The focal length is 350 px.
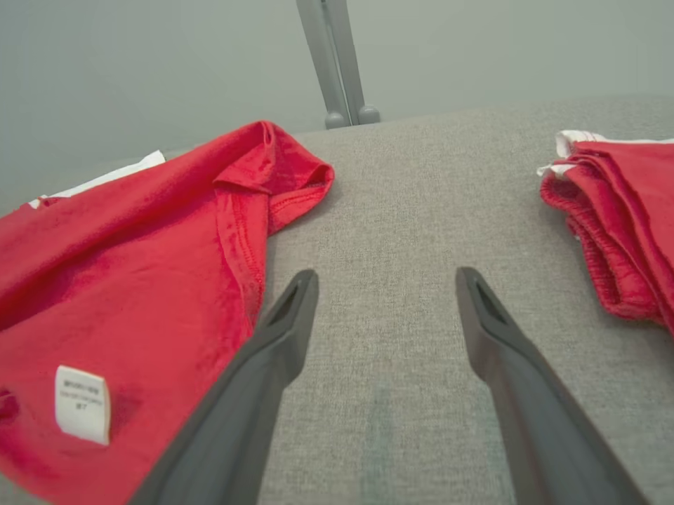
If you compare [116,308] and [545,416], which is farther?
[116,308]

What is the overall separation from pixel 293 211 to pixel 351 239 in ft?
0.165

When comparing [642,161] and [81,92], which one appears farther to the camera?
[81,92]

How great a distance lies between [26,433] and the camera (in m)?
0.171

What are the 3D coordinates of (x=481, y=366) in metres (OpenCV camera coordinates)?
(0.036, 0.029, 0.083)

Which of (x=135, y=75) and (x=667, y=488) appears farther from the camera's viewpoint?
(x=135, y=75)

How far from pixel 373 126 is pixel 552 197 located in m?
0.209

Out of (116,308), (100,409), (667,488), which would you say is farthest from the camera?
(116,308)

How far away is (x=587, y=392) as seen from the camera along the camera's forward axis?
0.464 feet

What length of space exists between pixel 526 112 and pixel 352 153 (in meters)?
0.169

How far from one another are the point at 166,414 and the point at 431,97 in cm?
60.6

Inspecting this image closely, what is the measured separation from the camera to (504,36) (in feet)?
1.630

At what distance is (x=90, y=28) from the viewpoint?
549mm

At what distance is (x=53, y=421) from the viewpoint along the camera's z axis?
169mm

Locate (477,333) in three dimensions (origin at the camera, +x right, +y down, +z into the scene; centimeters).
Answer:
(3.5, 2.0, 8.3)

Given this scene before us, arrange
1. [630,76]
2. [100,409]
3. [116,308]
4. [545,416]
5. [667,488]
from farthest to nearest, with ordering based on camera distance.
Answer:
[630,76], [116,308], [100,409], [667,488], [545,416]

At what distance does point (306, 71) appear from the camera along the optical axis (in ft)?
1.896

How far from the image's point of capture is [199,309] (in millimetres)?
203

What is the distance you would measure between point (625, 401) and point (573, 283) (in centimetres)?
6.3

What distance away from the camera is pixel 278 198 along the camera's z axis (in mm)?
257

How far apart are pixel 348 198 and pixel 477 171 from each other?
0.329 feet

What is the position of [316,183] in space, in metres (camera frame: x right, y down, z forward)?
(-0.015, -0.053, 0.266)

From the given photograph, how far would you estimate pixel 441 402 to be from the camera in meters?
0.154
